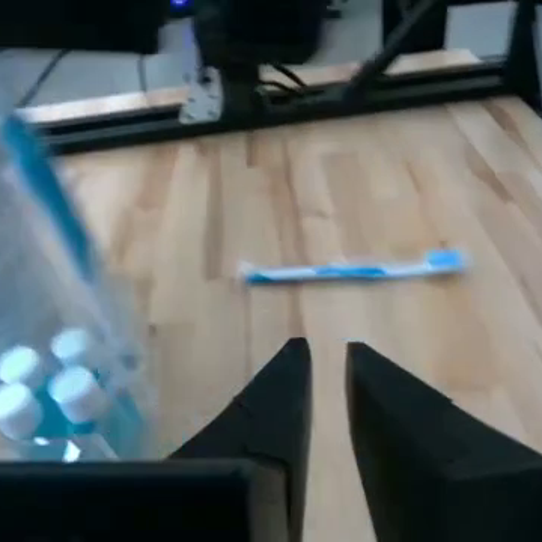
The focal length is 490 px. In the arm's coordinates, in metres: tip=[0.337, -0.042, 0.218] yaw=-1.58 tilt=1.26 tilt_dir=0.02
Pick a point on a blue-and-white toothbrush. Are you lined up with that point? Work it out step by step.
Blue-and-white toothbrush: pixel (444, 262)
Going straight down, the gripper lands: below the picture
Gap right in the picture: about 0.110 m
Gap up in the picture: about 0.255 m
Picture right, in the arm's axes = (cos(yaw), sin(yaw)) = (cos(-1.58), sin(-1.58)) = (-0.009, -1.000)
Picture up, in the arm's axes = (-sin(yaw), cos(yaw)) = (1.000, -0.009)
Move = gap right * picture right + gap up * picture up = 0.110 * (-0.009, -1.000) + 0.255 * (1.000, -0.009) = (0.254, -0.112) m
Goal = tip + move = (0.337, -0.042) + (0.254, -0.112) = (0.591, -0.154) m
Distance to move = sqrt(0.254^2 + (-0.112)^2) = 0.278 m
Lined up (within 0.02 m)? 0.278 >= 0.02, so no
